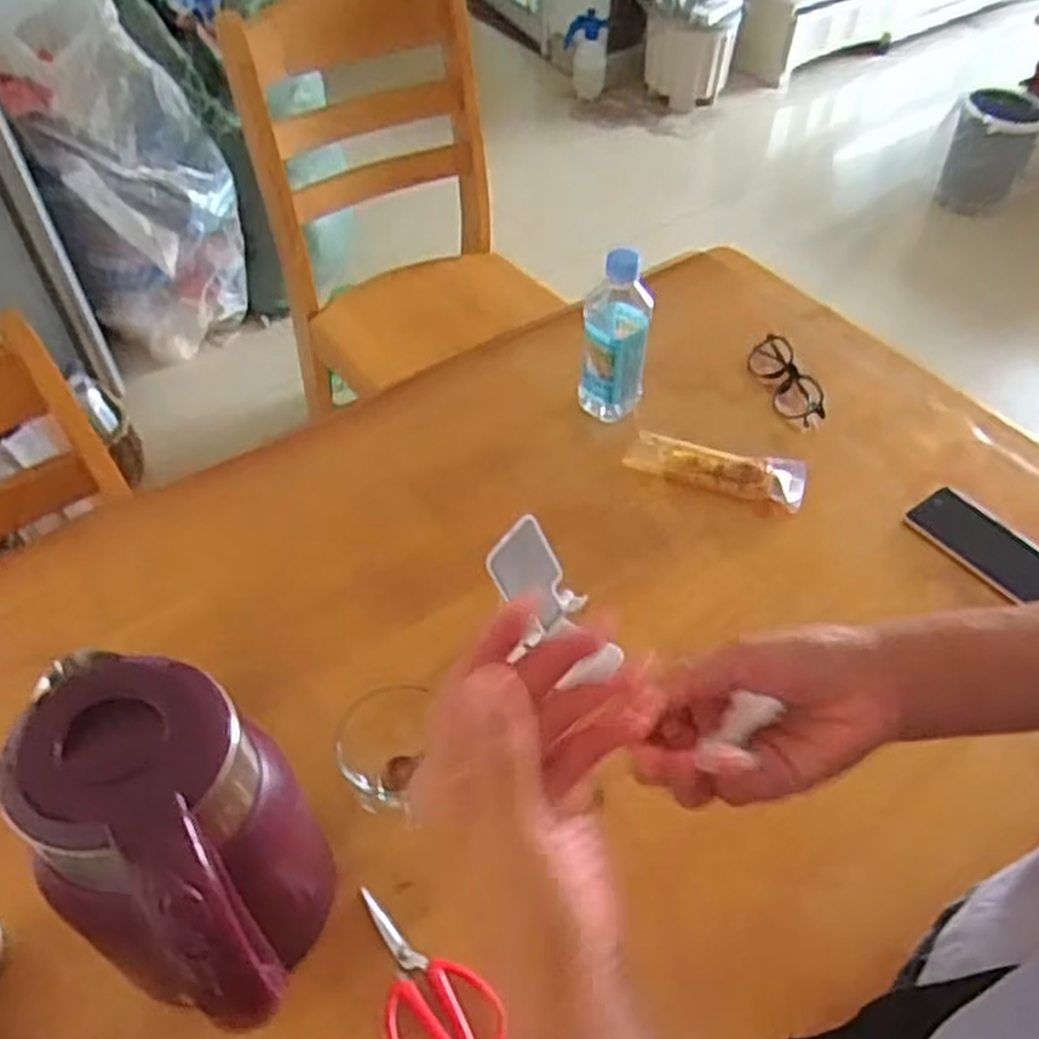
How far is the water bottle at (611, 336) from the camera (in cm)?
89.5
